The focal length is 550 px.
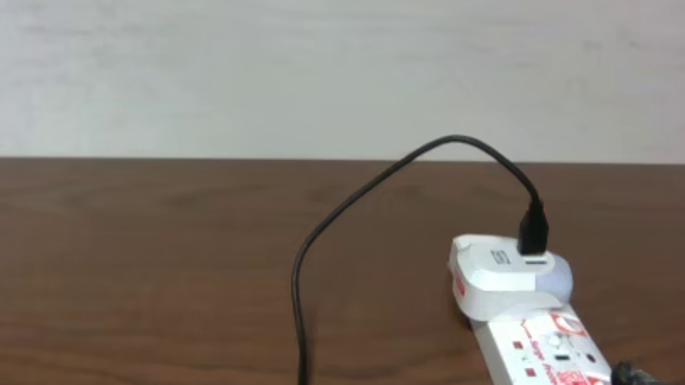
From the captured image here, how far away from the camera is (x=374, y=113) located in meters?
0.59

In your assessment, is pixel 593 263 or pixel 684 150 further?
pixel 684 150

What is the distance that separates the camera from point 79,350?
0.33m

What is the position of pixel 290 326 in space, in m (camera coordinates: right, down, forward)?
(-0.035, 0.091, 0.360)

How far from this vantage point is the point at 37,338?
337mm

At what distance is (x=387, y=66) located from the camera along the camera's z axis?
1.874 ft

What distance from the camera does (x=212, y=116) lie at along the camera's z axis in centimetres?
59.3

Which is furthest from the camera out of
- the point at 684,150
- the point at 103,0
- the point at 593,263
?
the point at 684,150

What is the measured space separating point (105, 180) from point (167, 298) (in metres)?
0.22

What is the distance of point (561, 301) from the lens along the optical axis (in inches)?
12.89

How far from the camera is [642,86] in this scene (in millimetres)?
582

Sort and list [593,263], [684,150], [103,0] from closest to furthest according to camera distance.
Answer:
[593,263] → [103,0] → [684,150]

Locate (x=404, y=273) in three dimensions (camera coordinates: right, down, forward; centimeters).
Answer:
(4.7, 6.3, 42.2)

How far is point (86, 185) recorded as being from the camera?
534 millimetres

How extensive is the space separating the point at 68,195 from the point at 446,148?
39.4cm

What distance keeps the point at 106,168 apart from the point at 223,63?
166 mm

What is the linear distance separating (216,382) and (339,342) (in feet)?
0.27

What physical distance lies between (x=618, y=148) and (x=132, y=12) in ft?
1.74

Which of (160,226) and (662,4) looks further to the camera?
(662,4)

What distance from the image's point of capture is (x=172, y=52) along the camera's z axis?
22.20 inches

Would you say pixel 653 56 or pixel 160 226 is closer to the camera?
pixel 160 226

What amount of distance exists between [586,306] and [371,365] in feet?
0.56

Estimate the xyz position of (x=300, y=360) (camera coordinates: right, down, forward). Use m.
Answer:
(-0.026, 0.104, 0.330)
